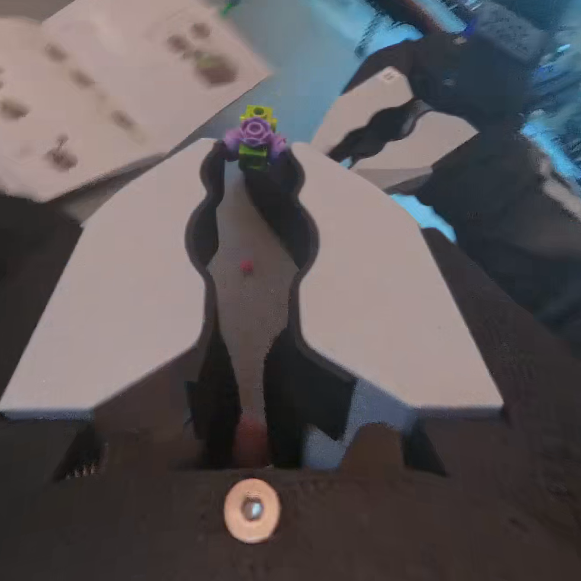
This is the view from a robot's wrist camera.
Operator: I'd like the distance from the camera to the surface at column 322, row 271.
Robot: roughly 86 millimeters
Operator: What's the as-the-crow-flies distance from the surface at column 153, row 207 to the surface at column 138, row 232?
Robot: roughly 8 millimeters
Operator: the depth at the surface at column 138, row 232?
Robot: roughly 91 millimeters
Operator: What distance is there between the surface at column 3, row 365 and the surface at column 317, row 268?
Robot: roughly 51 millimeters
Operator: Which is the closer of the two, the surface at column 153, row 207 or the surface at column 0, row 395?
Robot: the surface at column 0, row 395
